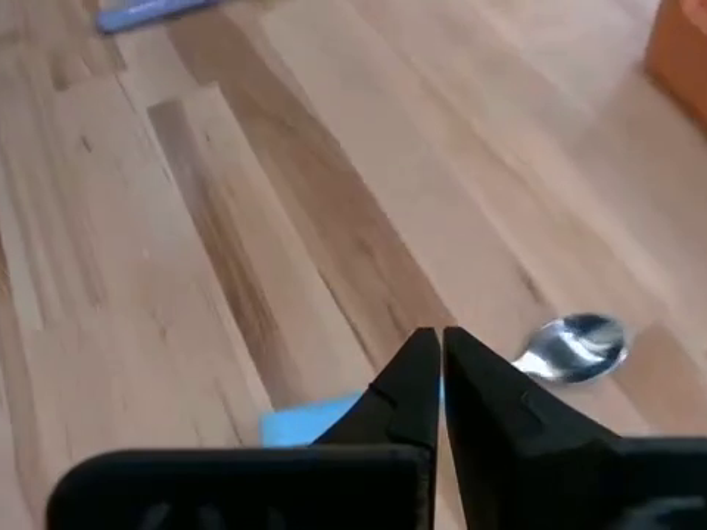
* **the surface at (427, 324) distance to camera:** 22 cm
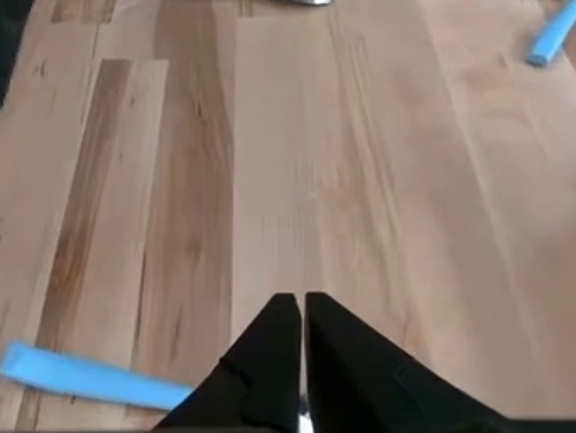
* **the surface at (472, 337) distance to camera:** 26 cm
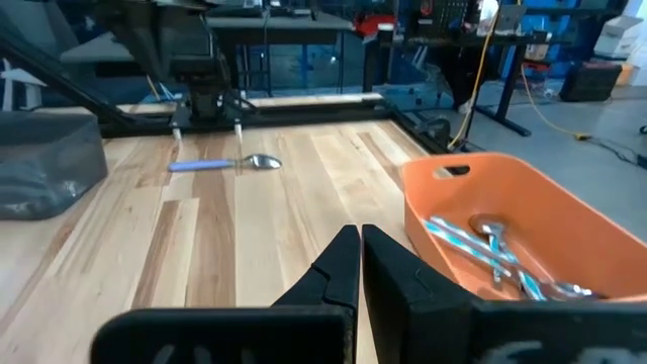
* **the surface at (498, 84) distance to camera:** 346 cm
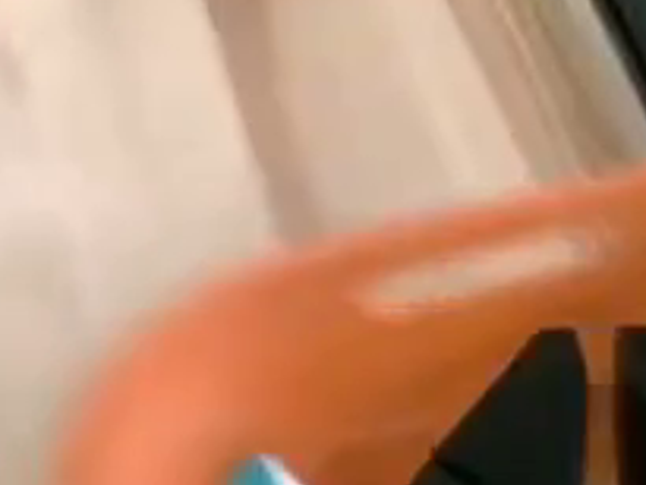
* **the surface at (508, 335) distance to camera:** 20 cm
